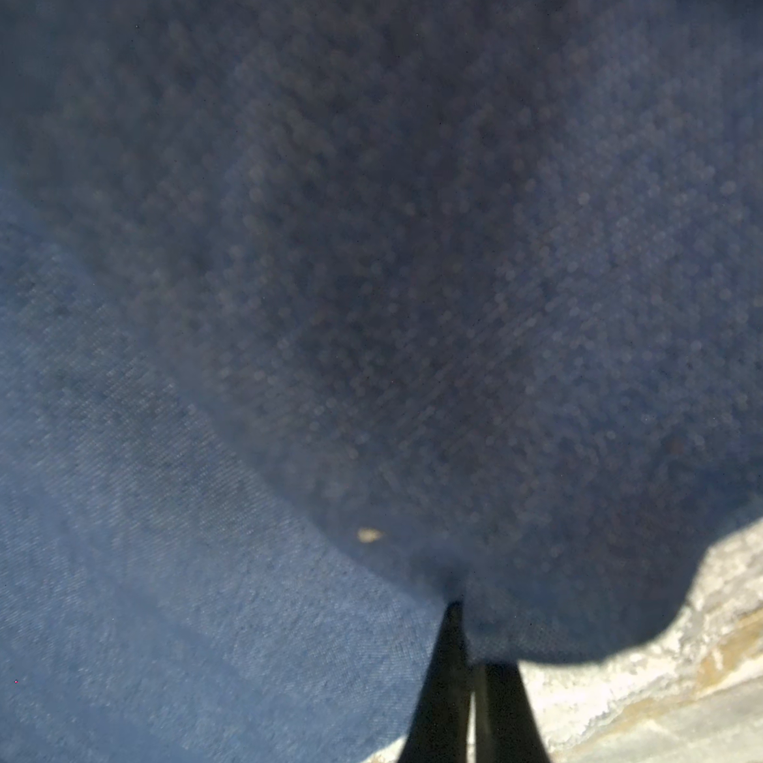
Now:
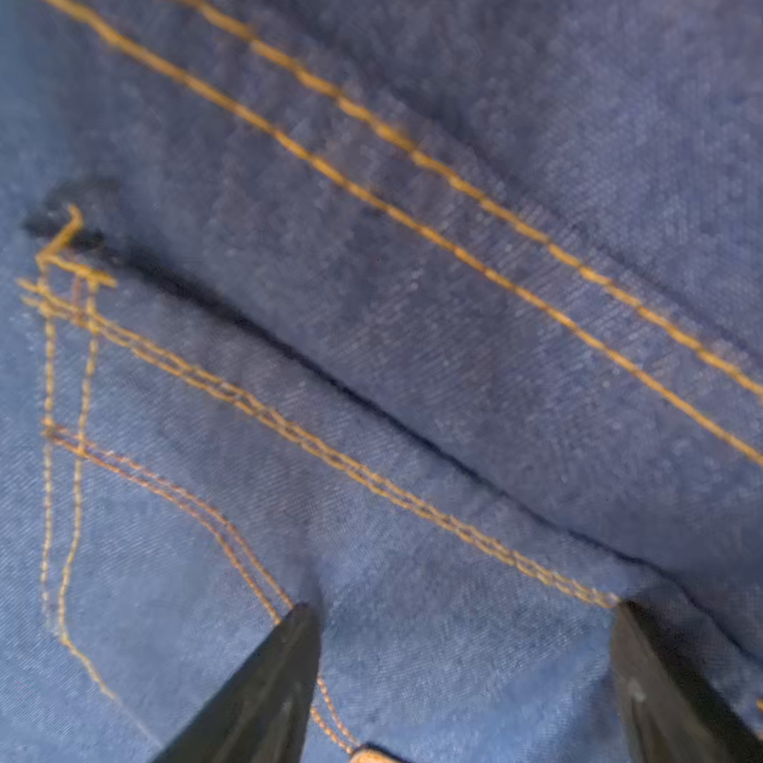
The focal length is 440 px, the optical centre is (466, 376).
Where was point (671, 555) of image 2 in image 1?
moved
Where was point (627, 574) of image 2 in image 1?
moved
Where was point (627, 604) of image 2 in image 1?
moved
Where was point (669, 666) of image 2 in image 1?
on the gripper
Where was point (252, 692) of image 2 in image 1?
on the gripper
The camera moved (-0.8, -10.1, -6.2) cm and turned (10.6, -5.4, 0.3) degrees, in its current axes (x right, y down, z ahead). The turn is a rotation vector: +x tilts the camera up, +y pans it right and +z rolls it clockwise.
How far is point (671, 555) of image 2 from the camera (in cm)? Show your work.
Match in image 1: it moved, so can't triangulate
Depth by eye: about 8.4 cm
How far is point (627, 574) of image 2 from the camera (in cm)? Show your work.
Match in image 1: it moved, so can't triangulate
Depth by eye: about 8.7 cm
